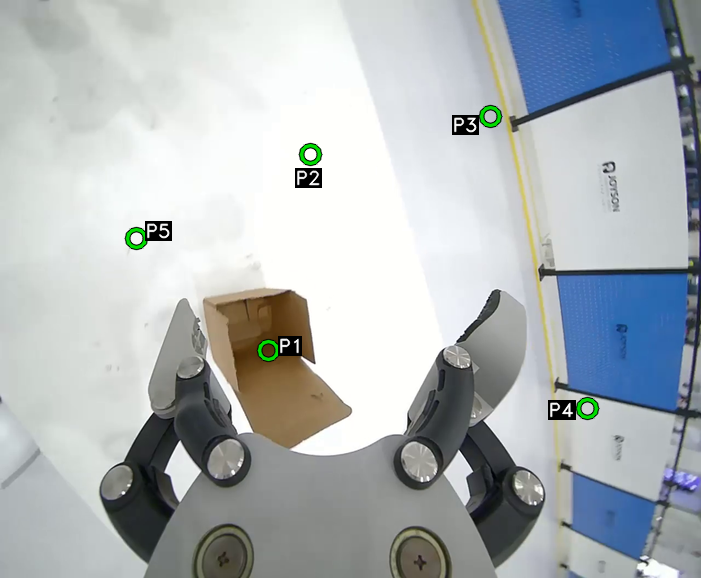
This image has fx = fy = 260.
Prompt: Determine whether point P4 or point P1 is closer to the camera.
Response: point P1

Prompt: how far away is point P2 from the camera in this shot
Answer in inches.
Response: 15.1

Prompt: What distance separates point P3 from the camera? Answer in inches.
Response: 76.8

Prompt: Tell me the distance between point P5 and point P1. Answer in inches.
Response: 7.5

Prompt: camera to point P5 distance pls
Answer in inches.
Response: 10.9

